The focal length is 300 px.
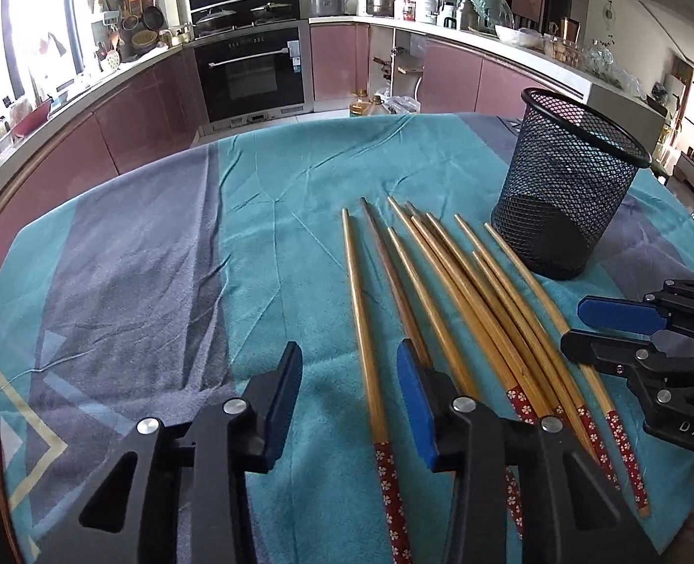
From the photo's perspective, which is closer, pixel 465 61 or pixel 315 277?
pixel 315 277

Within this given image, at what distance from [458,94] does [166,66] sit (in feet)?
5.51

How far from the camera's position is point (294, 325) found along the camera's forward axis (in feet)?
0.49

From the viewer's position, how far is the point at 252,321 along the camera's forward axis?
5.88 inches

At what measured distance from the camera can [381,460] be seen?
0.11 metres

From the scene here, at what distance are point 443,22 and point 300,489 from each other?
1.50 m

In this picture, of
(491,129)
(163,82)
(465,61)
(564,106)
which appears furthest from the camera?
(163,82)

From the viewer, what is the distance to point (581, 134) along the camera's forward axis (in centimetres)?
9.7

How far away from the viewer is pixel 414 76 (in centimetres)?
132.9

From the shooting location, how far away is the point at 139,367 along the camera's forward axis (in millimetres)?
129

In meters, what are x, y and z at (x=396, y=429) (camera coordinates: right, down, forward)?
(0.021, 0.063, 0.116)

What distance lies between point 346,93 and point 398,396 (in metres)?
2.48

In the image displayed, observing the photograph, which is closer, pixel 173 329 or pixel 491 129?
pixel 173 329

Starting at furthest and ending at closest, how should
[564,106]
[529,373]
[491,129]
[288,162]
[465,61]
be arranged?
[465,61] > [491,129] > [288,162] > [564,106] > [529,373]

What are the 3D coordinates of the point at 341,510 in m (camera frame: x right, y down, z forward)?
(-0.002, 0.091, 0.095)

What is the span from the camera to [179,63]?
1.45 m

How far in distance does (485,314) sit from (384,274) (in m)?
0.06

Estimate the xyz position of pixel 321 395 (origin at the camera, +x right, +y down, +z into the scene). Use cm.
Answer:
(-1.1, 5.0, 12.6)

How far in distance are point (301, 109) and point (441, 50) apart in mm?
1466

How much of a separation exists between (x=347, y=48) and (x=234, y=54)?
83.1 centimetres

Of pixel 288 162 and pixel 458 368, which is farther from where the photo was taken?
pixel 288 162

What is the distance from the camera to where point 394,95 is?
59.12 inches

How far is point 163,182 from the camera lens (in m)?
0.23
